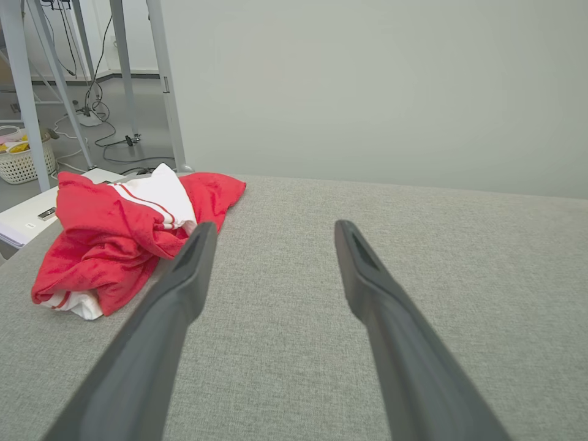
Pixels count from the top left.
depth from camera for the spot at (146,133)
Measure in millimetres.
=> Approximately 1536 mm.
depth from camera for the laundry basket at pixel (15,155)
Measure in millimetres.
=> Approximately 976 mm.
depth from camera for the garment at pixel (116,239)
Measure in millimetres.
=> Approximately 232 mm.
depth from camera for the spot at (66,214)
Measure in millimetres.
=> Approximately 234 mm.
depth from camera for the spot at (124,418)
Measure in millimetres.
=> Approximately 52 mm.
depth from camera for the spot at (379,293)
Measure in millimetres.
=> Approximately 76 mm.
